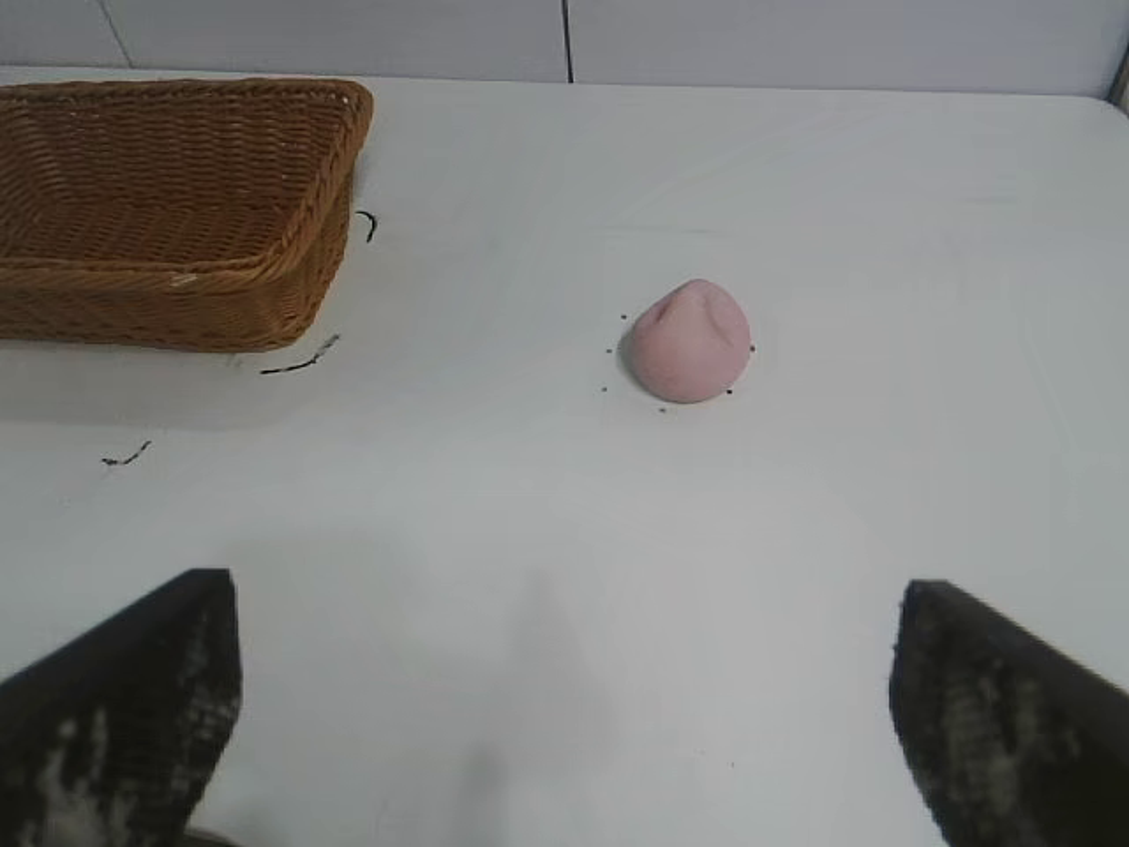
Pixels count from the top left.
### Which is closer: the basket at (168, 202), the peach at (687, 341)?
The peach is the nearer one.

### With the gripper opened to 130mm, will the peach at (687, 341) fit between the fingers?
yes

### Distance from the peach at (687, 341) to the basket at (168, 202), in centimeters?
Best guess: 38.0cm.

